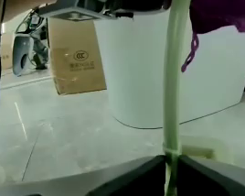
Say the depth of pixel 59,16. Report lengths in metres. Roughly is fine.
0.14 m.
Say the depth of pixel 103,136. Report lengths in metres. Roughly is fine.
0.34 m.
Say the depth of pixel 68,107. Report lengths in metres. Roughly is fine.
0.54 m.
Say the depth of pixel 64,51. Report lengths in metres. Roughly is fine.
0.62 m.
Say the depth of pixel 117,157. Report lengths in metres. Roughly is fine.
0.27 m.
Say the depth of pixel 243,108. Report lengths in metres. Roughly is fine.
0.36 m.
